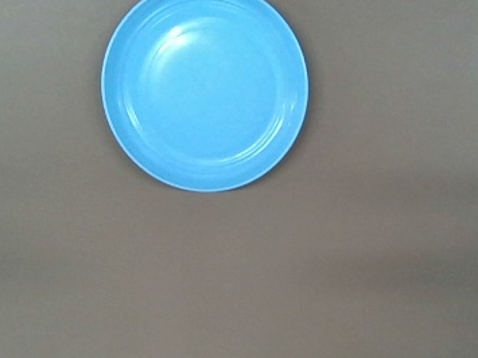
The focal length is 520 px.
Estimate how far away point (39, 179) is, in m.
0.550
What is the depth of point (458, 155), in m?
0.533
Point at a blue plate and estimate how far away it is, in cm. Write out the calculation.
Location: (205, 74)
Opposite edges: (130, 11), (279, 160)
Size in the image = √((279 − 130)² + (160 − 11)²) = 211 px
Physical size ≈ 19.9 cm
Distance = focal length × physical size / size in the image = 520 × 19.9 / 211 = 49.0 cm
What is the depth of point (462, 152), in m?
0.532
